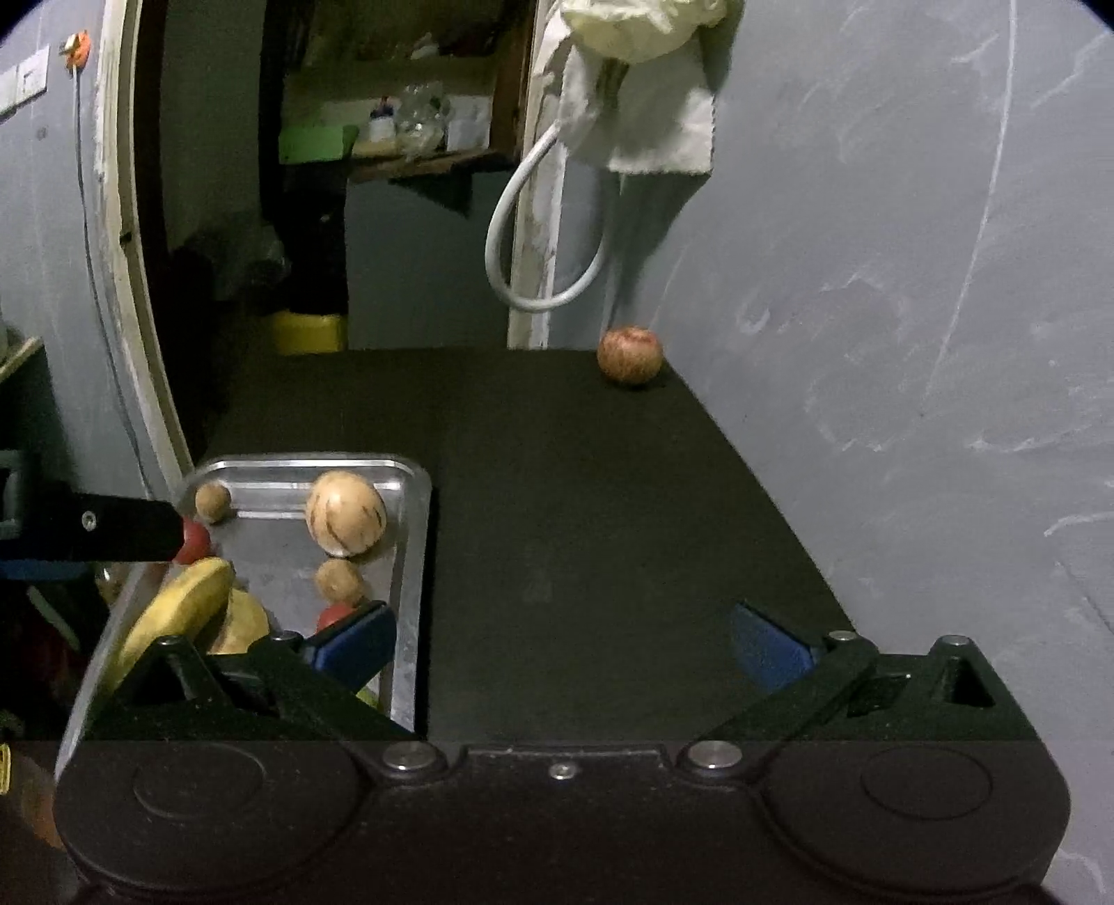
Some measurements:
1. Suppose the tray @ (x=411, y=557) doesn't move. Would the pale cloth @ (x=641, y=104) have to travel farther from the camera or closer to the camera to reach it?
closer
2. Horizontally in the photo, is the path from the apple to the tray @ (x=411, y=557) to the right or to the left?
left
3. Using the pale cloth @ (x=641, y=104) as the anchor, say whether the tray @ (x=411, y=557) is right or left of it in the image.
left
4. To land on the apple, should the pale cloth @ (x=641, y=104) move up or down on screen?
down
5. Which way in the image, up or down, should the robot move the tray @ (x=411, y=557) to put it at the apple?
up
6. Is the apple narrow enough for the fingers, given they open to 2 inches?
No.
